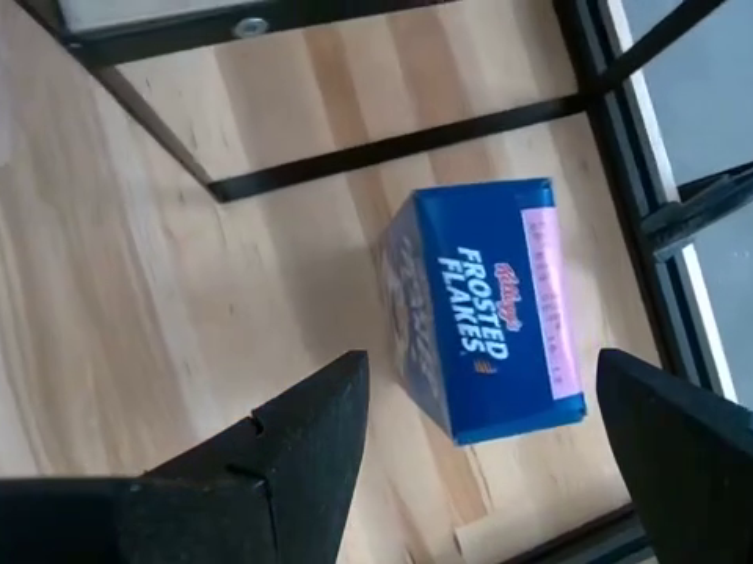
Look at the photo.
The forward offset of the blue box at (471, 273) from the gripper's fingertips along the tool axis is 4 cm.
